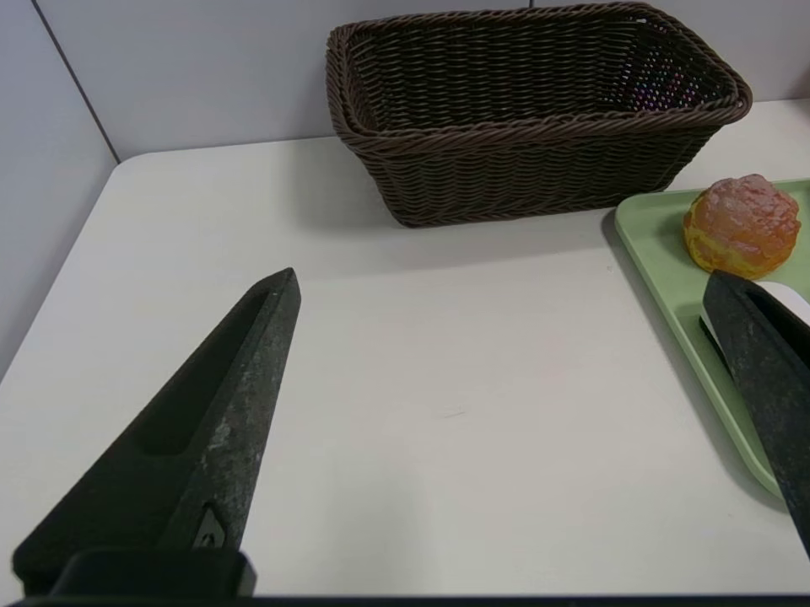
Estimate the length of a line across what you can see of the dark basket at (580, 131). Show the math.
Physical span ≈ 28.8 cm
Opposite edges: (334, 128), (749, 90)
Apparent span = sqrt((749 - 334)^2 + (128 - 90)^2) = 417 px
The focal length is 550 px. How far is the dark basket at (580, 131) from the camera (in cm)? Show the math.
Distance = focal length * physical span / apparent span = 550 * 28.8 / 417 = 38.0 cm
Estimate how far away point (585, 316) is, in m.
0.36
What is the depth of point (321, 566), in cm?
25.9
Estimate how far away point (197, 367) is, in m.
0.09
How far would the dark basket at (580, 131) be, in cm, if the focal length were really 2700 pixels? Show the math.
Distance = focal length * physical span / apparent span = 2700 * 28.8 / 417 = 186.5 cm
